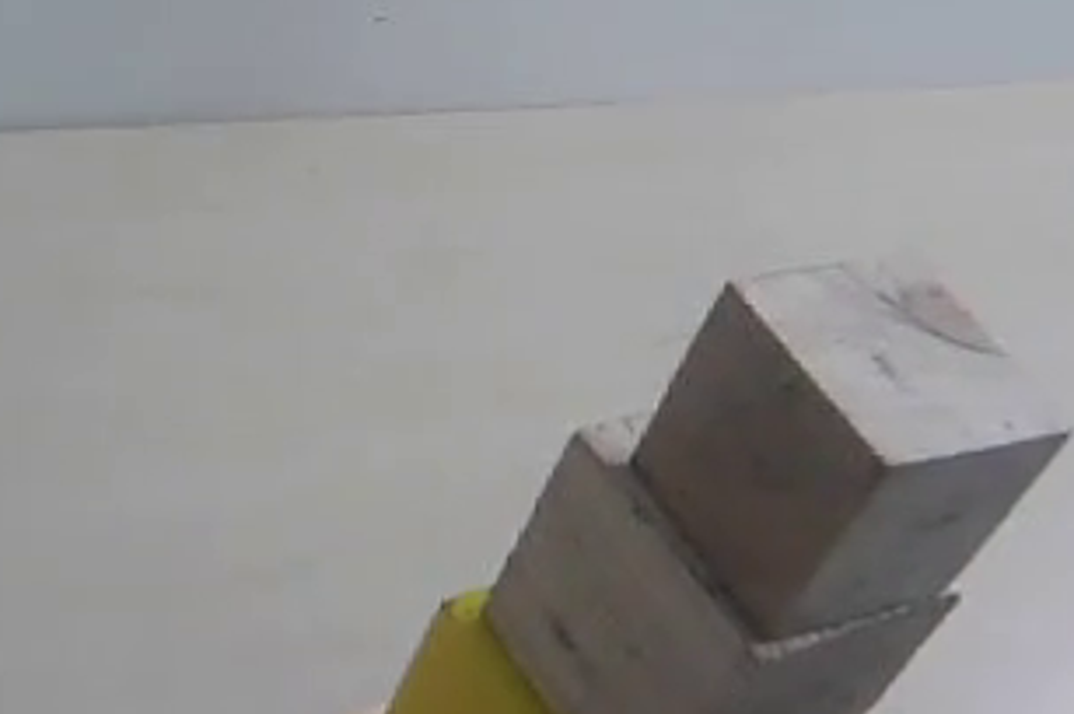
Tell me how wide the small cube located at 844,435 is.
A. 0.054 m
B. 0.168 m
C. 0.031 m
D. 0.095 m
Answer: A.
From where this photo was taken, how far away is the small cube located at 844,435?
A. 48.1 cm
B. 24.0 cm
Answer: B.
